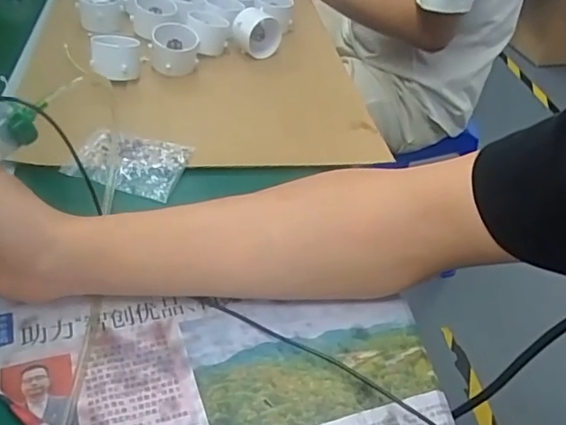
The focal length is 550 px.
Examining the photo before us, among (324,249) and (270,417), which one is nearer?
(270,417)

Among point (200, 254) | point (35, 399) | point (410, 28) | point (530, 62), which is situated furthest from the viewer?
point (530, 62)

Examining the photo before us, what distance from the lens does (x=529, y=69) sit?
7.208 feet

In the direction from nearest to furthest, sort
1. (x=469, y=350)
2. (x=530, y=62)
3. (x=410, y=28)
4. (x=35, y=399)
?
1. (x=35, y=399)
2. (x=410, y=28)
3. (x=469, y=350)
4. (x=530, y=62)

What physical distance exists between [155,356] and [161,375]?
0.014 m

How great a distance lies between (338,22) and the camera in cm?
109.0

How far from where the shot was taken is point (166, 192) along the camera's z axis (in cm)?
46.2

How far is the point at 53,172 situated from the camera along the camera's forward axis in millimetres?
454

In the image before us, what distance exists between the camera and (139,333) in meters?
0.355

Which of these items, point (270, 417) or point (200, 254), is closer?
point (270, 417)

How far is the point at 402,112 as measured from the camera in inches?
40.25

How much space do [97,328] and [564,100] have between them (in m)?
2.345

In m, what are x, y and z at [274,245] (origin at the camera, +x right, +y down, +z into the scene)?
(-0.005, 0.022, 0.364)

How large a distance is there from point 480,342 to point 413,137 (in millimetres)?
500

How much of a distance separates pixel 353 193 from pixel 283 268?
0.069 m

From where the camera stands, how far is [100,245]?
1.115ft

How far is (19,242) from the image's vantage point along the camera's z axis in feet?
1.040

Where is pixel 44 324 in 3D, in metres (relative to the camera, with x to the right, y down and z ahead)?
(-0.153, 0.072, 0.350)

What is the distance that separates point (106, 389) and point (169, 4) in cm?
49.9

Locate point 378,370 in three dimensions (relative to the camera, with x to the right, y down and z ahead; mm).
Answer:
(61, 101, 357)

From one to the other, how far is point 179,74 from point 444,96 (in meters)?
0.581

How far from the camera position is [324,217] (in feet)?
1.200

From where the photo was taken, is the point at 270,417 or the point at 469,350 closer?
the point at 270,417
